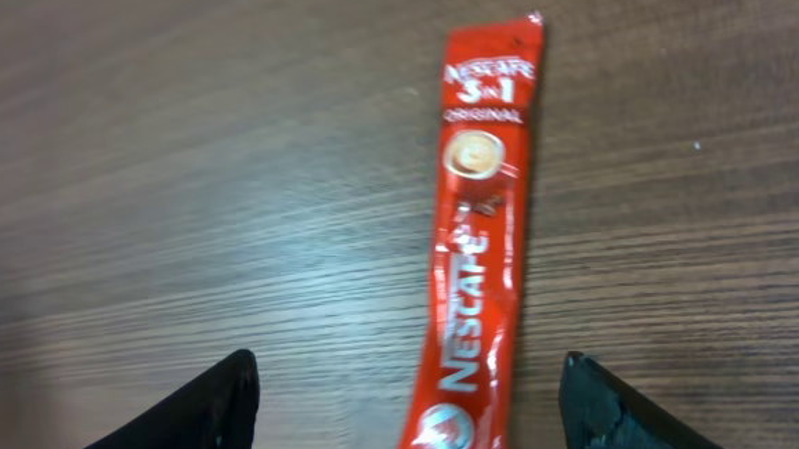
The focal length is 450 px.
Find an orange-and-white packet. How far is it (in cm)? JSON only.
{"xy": [458, 416], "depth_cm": 12.9}
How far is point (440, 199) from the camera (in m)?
0.148
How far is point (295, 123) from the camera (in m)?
0.191
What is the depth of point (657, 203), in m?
0.134
